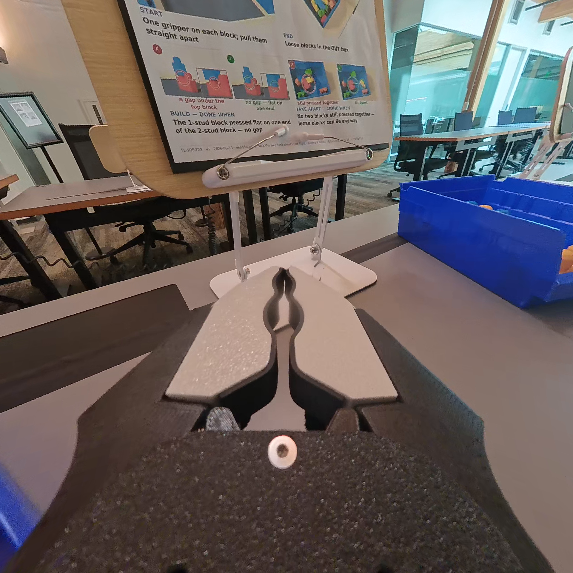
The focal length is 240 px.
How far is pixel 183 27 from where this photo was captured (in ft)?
0.67

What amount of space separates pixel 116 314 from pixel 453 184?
0.64 meters

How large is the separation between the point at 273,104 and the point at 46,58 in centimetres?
710.7

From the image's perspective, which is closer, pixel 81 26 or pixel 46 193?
pixel 81 26

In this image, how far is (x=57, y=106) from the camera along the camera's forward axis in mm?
4627

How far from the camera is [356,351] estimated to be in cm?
7.7

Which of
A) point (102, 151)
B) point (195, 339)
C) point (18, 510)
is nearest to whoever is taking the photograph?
point (195, 339)

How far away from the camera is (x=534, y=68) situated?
4.89 m

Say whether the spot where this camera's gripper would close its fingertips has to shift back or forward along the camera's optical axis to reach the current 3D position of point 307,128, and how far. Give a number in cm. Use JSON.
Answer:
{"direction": "forward", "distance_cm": 12.9}

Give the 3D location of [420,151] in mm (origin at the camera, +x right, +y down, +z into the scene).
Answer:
(1627, -1641, 2915)

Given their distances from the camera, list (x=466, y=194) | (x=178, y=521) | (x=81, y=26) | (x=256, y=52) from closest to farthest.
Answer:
(x=178, y=521) < (x=81, y=26) < (x=256, y=52) < (x=466, y=194)

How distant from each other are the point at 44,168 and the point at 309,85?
6.22m

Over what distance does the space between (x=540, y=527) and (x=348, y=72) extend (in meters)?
0.42

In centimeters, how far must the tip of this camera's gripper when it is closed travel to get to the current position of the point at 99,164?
238.6

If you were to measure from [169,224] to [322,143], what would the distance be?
10.118ft

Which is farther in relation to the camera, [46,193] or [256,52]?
[46,193]

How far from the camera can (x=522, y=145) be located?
152.57 inches

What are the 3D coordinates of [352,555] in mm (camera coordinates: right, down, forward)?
(10, 42, 37)

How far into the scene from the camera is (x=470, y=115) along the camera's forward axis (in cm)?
367.7

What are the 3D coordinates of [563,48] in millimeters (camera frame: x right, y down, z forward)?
(5627, -4840, 4882)

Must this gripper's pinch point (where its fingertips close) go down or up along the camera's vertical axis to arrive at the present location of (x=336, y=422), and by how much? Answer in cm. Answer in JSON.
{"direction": "down", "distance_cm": 4.2}

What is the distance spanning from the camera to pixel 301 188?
2296mm

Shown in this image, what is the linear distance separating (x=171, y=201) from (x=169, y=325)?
1.36 m

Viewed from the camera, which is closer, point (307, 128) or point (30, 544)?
point (30, 544)

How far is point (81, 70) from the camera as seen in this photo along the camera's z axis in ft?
15.06

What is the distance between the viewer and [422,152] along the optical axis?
289.2 cm

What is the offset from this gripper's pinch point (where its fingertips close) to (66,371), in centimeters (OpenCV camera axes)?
(-22.6, 9.7, 10.5)
